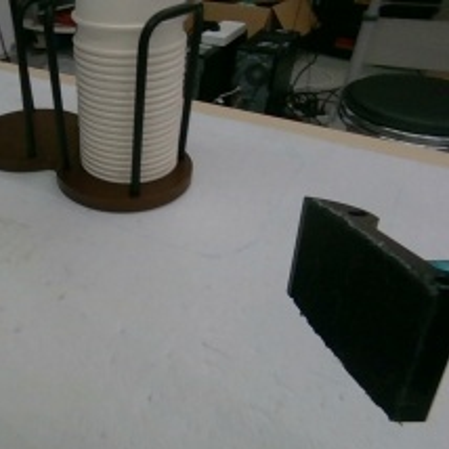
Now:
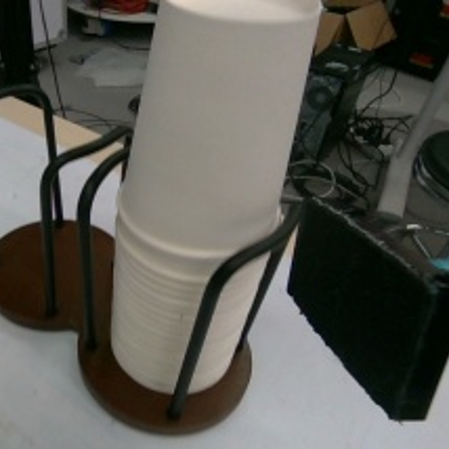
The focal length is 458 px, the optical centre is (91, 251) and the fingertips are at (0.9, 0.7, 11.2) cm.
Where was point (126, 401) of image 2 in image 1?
[97, 191]
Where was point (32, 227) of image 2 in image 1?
[11, 114]
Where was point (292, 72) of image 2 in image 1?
out of view
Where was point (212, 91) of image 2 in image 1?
out of view
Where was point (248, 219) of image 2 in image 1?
out of view
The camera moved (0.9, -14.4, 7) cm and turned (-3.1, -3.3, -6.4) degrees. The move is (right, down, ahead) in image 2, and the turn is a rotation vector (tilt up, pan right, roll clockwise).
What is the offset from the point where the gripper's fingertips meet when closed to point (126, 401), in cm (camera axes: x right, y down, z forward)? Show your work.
Same point in image 1: (97, 191)
Lens distortion: small
Without the rotation = (97, 191) rotated by (3.1, 3.3, 6.4) degrees = (132, 168)
Parallax in y = 168 - 401 = -233 px
Pixels from centre = 168 - 251 = -83 px
Depth = (focal length * move down - pixels from centre * move ahead) / parallax = (458 * (-14.4) - (-83) * 7) / (-233) = (-6595.2 - (-581)) / (-233) = -6014.2 / (-233) = 25.8 cm
Right of the camera = (x - centre x) * depth / focal length = (126 - 91) * 25.8 / 458 = 2.0 cm
Down from the camera = (y - centre y) * depth / focal length = (401 - 251) * 25.8 / 458 = 8.4 cm
From the fingertips = (right, down, depth) - fingertips = (2.0, 8.4, 25.8) - (0.9, 0.7, 11.2) = (1.1, 7.7, 14.6) cm
Between the fingers? no
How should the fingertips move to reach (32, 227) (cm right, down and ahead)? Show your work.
Same point in image 1: (11, 114)
Lens distortion: small
Without the rotation = (11, 114) rotated by (3.1, 3.3, 6.4) degrees = (54, 81)
Parallax in y = 81 - 227 = -146 px
Pixels from centre = 81 - 251 = -170 px
Depth = (focal length * move down - pixels from centre * move ahead) / parallax = (458 * (-14.4) - (-170) * 7) / (-146) = (-6595.2 - (-1190)) / (-146) = -5405.2 / (-146) = 37.0 cm
Right of the camera = (x - centre x) * depth / focal length = (32 - 91) * 37.0 / 458 = -4.8 cm
Down from the camera = (y - centre y) * depth / focal length = (227 - 251) * 37.0 / 458 = -1.9 cm
From the fingertips = (right, down, depth) - fingertips = (-4.8, -1.9, 37.0) - (0.9, 0.7, 11.2) = (-5.7, -2.6, 25.8) cm
Between the fingers? no
